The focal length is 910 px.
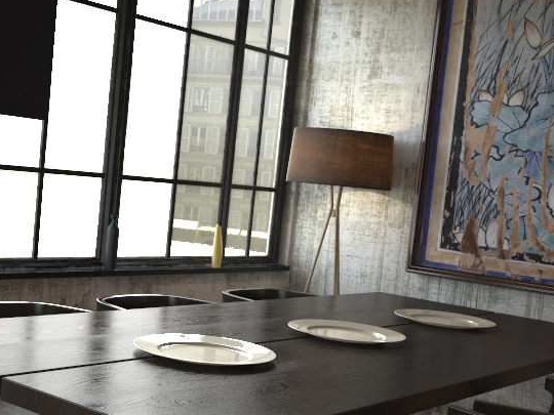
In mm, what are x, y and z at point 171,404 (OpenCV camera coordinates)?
(-299, 561, 2551)

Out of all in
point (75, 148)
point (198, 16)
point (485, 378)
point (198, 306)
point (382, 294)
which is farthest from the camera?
point (198, 16)

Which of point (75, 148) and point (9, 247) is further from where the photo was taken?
point (75, 148)

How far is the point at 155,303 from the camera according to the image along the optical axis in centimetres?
487

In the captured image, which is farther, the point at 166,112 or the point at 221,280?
the point at 221,280

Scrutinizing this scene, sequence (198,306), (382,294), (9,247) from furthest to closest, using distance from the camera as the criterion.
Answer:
1. (382,294)
2. (9,247)
3. (198,306)

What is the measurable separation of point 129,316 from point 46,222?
5.40 ft

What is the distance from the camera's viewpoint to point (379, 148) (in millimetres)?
6388

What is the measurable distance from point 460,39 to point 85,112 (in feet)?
8.81

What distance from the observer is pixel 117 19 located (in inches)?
226

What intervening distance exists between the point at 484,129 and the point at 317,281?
175 centimetres

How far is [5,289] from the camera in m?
5.09

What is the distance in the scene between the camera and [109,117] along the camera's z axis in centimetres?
576

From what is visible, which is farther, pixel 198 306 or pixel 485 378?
pixel 198 306

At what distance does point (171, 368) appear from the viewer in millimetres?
3025

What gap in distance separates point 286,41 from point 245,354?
13.9ft

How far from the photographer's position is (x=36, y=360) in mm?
2914

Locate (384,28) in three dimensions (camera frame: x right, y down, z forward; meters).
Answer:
(0.79, -1.33, 6.98)

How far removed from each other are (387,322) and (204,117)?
8.02 feet

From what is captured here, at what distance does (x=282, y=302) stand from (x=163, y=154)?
1.69m

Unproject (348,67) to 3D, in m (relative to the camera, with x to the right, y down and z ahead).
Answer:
(0.54, -1.07, 7.14)

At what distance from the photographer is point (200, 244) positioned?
21.7ft

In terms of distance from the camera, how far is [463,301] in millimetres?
6514
